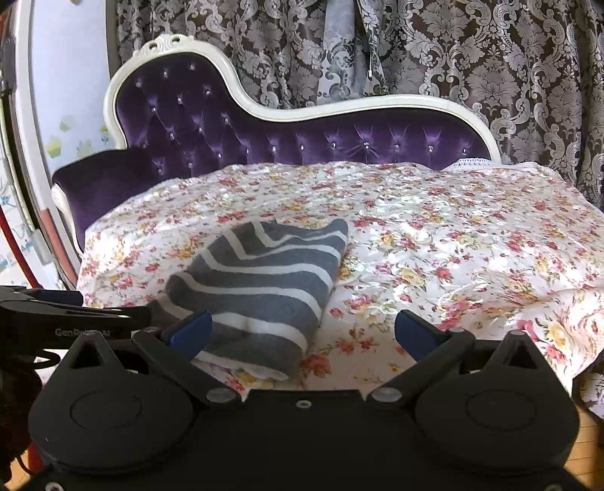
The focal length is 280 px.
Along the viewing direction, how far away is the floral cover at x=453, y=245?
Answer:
0.334 meters.
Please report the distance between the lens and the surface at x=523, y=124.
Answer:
0.537 meters.
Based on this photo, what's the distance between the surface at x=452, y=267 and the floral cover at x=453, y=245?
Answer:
0.048 meters.
